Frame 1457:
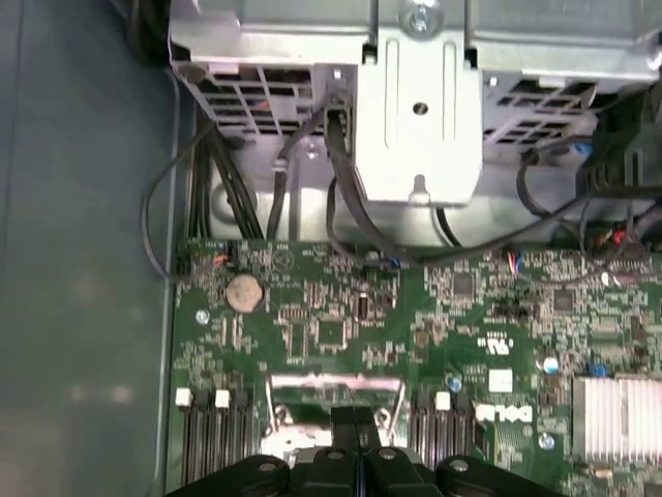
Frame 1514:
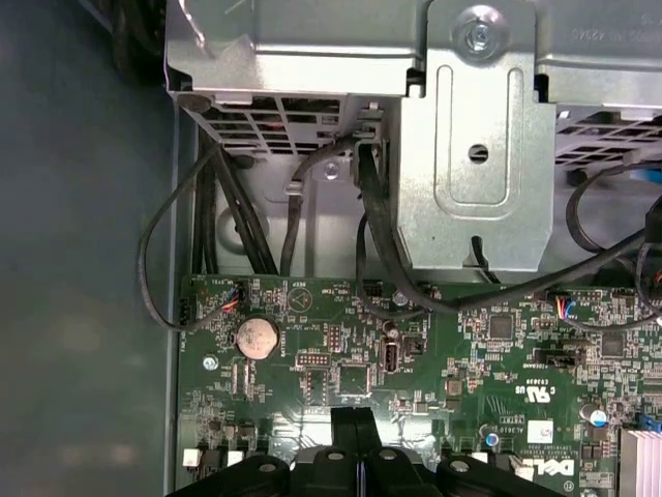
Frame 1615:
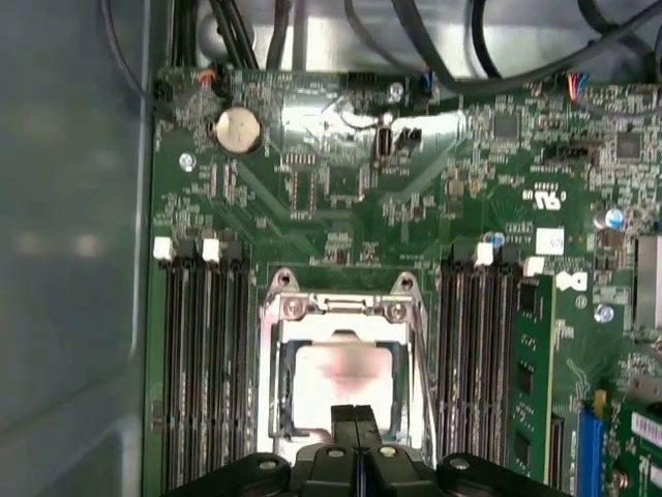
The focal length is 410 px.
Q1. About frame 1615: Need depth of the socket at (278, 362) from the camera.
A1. Roughly 0.186 m from the viewpoint.

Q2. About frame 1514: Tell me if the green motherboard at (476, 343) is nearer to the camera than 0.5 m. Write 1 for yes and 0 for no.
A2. 1

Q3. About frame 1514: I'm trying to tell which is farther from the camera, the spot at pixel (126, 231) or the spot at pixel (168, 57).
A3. The farther one is the spot at pixel (126, 231).

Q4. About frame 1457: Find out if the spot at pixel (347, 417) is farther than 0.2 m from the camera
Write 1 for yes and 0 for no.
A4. 0

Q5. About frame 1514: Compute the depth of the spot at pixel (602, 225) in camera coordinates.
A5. The depth is 0.221 m.

